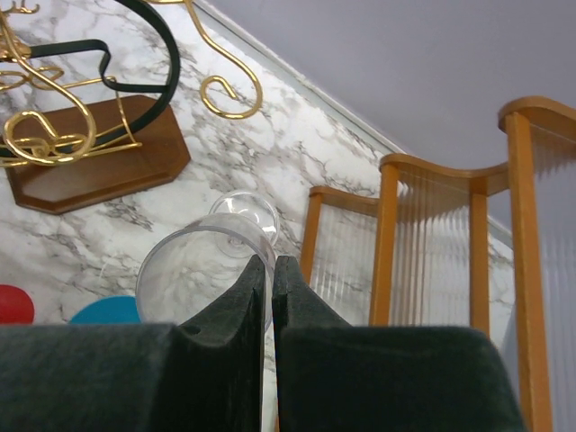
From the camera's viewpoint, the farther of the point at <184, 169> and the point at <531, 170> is the point at <184, 169>.
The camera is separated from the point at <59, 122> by 460 mm.
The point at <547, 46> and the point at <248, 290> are 479 mm apart.
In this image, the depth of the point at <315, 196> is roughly 524 mm.
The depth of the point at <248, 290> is 102 mm.
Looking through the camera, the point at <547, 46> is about 399 mm away.
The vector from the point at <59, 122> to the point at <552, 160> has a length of 563 mm.
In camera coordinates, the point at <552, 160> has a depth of 318 mm.
